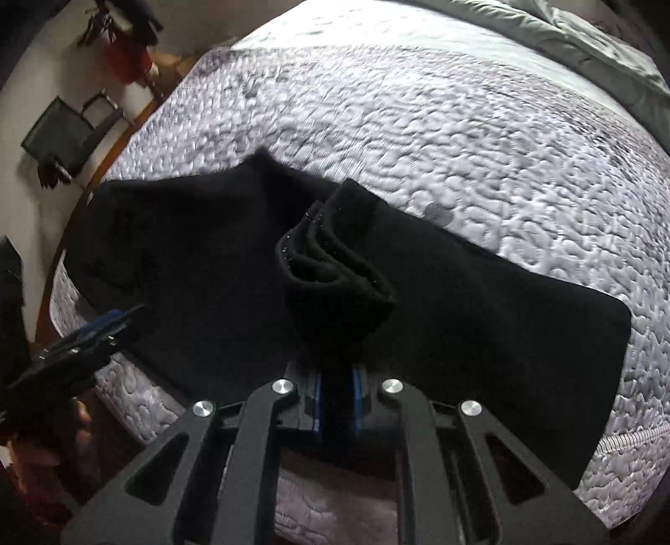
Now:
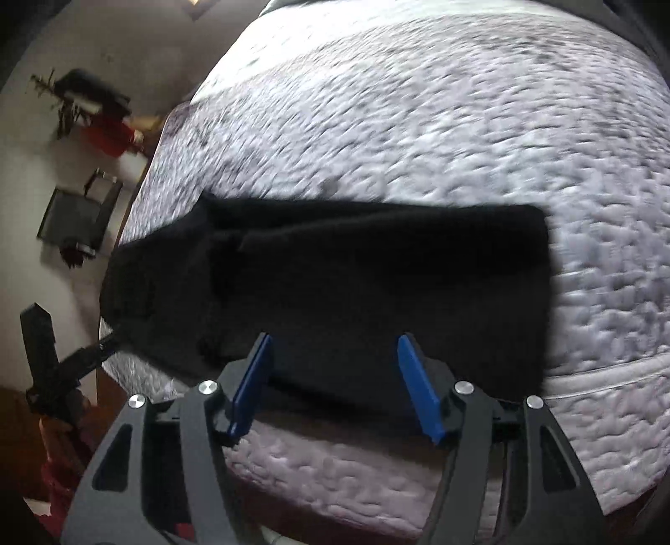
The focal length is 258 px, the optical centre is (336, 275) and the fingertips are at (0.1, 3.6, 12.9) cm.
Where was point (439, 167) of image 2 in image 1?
[545, 241]
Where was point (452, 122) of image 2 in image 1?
[556, 199]
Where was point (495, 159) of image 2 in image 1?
[583, 251]
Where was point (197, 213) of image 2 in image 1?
[243, 175]
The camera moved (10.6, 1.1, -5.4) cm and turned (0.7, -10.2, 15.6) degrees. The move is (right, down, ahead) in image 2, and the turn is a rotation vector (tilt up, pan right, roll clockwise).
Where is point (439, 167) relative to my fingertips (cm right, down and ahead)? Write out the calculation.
In image 1: (545, 241)
Lens distortion: too large to triangulate
Estimated depth: about 18.8 cm
Right of the camera: about 8.5 cm
Down from the camera: about -9.0 cm
From the fingertips = (right, down, depth) - fingertips = (8.5, -9.0, 18.8) - (0.1, 3.6, 12.9) = (8.4, -12.6, 5.9) cm
Between the fingers? no
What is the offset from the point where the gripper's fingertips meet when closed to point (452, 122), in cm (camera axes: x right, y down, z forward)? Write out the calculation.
In image 1: (556, 199)
Lens distortion: too large to triangulate
Estimated depth: about 19.2 cm
Right of the camera: about 10.9 cm
Down from the camera: about -14.3 cm
From the fingertips = (right, down, depth) - fingertips = (10.9, -14.3, 19.2) - (0.1, 3.6, 12.9) = (10.8, -17.9, 6.3) cm
Between the fingers? no
